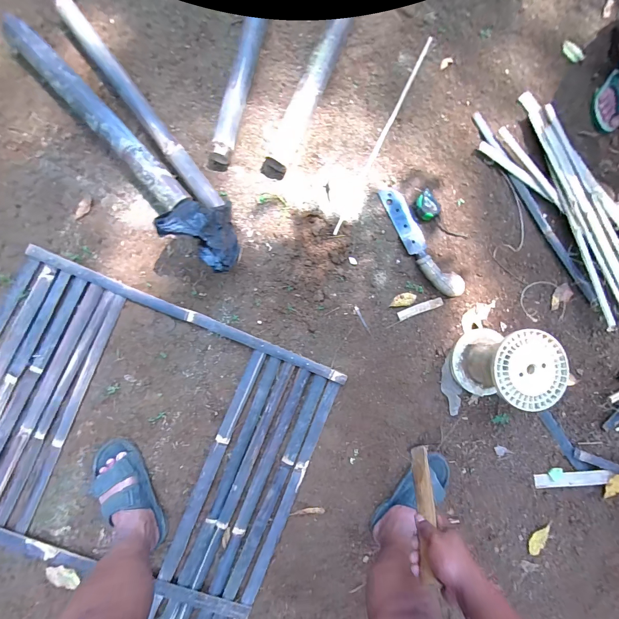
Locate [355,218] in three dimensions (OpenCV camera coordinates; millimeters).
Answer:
(136, -267, 937)

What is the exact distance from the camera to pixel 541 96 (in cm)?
104.0

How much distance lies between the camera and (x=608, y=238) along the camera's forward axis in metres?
1.006

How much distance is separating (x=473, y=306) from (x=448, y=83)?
69.4 centimetres

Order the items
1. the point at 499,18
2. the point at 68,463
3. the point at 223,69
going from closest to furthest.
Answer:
1. the point at 68,463
2. the point at 223,69
3. the point at 499,18

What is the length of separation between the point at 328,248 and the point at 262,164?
30.5 cm

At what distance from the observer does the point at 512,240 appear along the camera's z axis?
3.226ft

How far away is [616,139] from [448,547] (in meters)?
1.342

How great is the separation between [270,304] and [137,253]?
38.3 cm

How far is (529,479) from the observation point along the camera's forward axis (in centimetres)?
95.2

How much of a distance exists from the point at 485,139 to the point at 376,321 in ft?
2.172

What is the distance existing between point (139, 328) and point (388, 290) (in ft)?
2.303

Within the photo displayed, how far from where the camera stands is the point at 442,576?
45.9cm

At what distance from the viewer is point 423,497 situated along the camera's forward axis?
1.911ft

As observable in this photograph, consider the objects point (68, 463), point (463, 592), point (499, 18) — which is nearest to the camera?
point (463, 592)

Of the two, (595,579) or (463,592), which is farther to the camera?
(595,579)

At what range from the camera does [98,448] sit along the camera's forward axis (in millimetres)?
836

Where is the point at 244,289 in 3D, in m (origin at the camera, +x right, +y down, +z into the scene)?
(-0.184, -0.057, 0.892)

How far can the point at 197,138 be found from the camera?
0.891m

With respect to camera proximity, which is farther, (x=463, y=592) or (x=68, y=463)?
(x=68, y=463)

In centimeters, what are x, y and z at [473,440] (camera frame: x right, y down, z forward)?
(49.1, 39.1, 95.2)

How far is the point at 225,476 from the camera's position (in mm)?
859

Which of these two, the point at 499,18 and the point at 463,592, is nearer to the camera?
the point at 463,592
